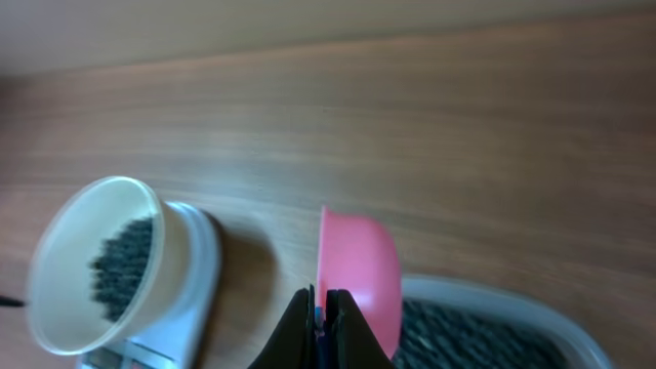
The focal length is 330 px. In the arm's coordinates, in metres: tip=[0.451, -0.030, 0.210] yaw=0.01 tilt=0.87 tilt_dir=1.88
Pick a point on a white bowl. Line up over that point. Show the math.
White bowl: at (117, 200)
Spot straight below the gripper: (401, 315)
Gap right in the picture ≈ -0.305 m
Gap up in the picture ≈ 0.118 m
Picture right, in the arm's axes = (cos(yaw), sin(yaw)) = (cos(0.01), sin(0.01)) = (1.000, 0.010)
Picture up, in the arm's axes = (-sin(yaw), cos(yaw)) = (-0.010, 1.000)
Move = gap right × picture right + gap up × picture up = -0.305 × (1.000, 0.010) + 0.118 × (-0.010, 1.000) = (-0.306, 0.115) m
New position = tip + move = (0.451, -0.030) + (-0.306, 0.115) = (0.145, 0.085) m
Length of the move = √((-0.306)² + 0.115²) = 0.327 m
Already lined up (within 0.02 m)? 0.327 ≥ 0.02, so no
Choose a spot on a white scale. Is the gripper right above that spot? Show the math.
White scale: at (162, 349)
Spot straight below the gripper: (401, 315)
Gap right in the picture ≈ -0.253 m
Gap up in the picture ≈ -0.033 m
Picture right, in the arm's axes = (cos(yaw), sin(yaw)) = (cos(0.01), sin(0.01)) = (1.000, 0.010)
Picture up, in the arm's axes = (-sin(yaw), cos(yaw)) = (-0.010, 1.000)
Move = gap right × picture right + gap up × picture up = -0.253 × (1.000, 0.010) + (-0.033) × (-0.010, 1.000) = (-0.253, -0.036) m
New position = tip + move = (0.451, -0.030) + (-0.253, -0.036) = (0.198, -0.066) m
Length of the move = √((-0.253)² + (-0.036)²) = 0.256 m
Lined up (within 0.02 m)? 0.256 ≥ 0.02, so no
